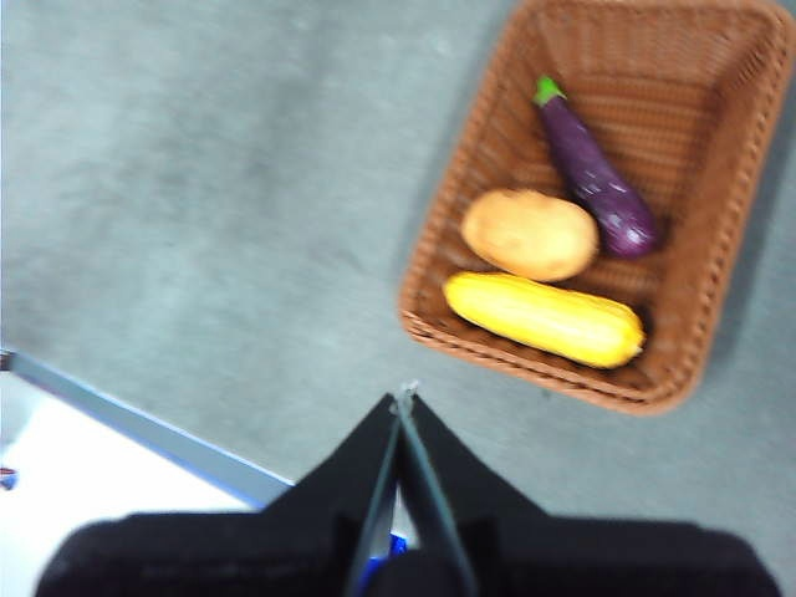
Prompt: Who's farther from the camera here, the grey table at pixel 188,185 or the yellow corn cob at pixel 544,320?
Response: The grey table

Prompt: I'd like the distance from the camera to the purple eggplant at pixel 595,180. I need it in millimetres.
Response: 381 millimetres

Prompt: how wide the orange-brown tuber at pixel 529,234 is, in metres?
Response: 0.057 metres

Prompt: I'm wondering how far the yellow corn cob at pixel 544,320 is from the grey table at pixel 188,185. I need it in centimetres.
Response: 39.0 centimetres

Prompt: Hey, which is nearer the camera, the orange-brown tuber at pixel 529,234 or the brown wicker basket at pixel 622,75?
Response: The orange-brown tuber

